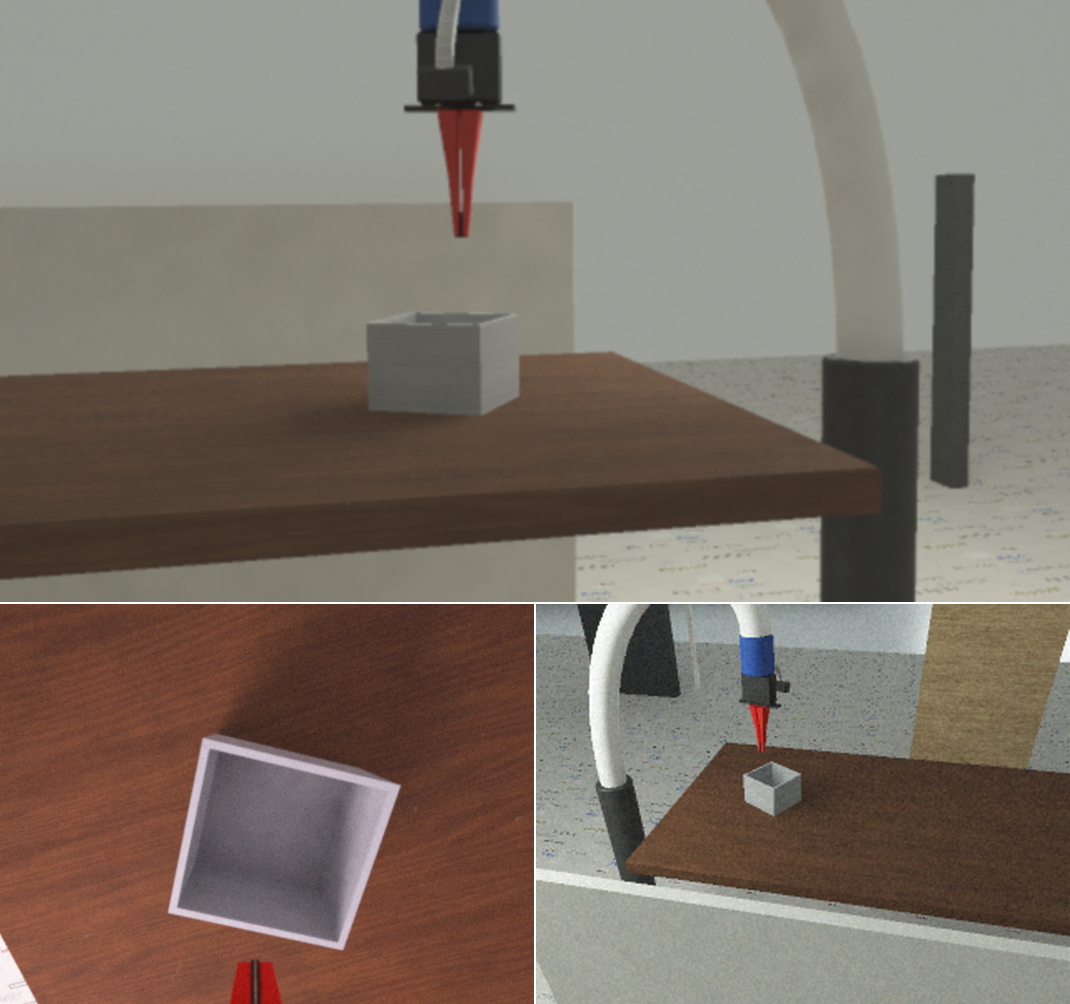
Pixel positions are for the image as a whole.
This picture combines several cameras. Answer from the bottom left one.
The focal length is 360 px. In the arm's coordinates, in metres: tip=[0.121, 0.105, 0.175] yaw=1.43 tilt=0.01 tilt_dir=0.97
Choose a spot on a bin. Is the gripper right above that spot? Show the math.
Bin: at (278, 842)
Spot straight below the gripper: (253, 845)
Gap right in the image ≈ 0.019 m
Gap up in the image ≈ 0.003 m
Image right, in the arm's axes = (cos(yaw), sin(yaw)) = (cos(1.43), sin(1.43)) = (0.140, 0.990)
Image up, in the arm's axes = (-sin(yaw), cos(yaw)) = (-0.990, 0.140)
Move = gap right × image right + gap up × image up = 0.019 × (0.140, 0.990) + 0.003 × (-0.990, 0.140) = (0.000, 0.019) m
Goal = tip + move = (0.121, 0.105) + (0.000, 0.019) = (0.121, 0.124) m
Length of the move = √(0.000² + 0.019²) = 0.019 m
Lined up (within 0.02 m)? 0.019 < 0.02, so yes
